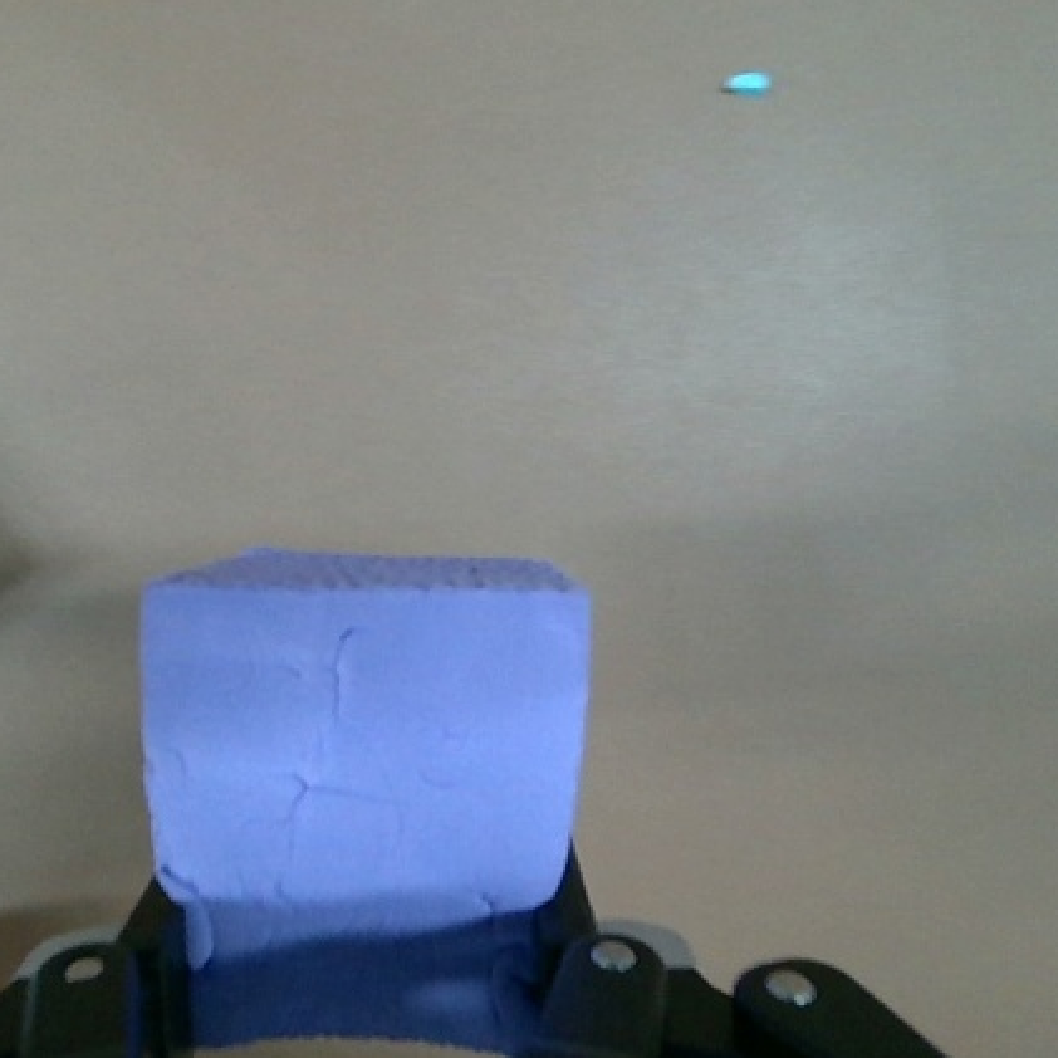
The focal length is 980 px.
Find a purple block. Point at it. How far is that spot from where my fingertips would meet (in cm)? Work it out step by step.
Where the fingertips would meet: pixel (374, 866), depth ≈ 16.4 cm
Purple block: pixel (363, 722), depth ≈ 12.2 cm
Ahead = object depth − fingertip depth = 12.2 − 16.4 = -4.2 cm
Right of the fingertips ≈ 0.1 cm
Down from the fingertips ≈ -3.3 cm
Total distance = √(ahead² + right² + down²) = √((-4.2)² + 0.1² + (-3.3)²) = 5.3 cm
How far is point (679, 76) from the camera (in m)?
0.320
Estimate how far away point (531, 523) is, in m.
0.327
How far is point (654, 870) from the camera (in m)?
0.334
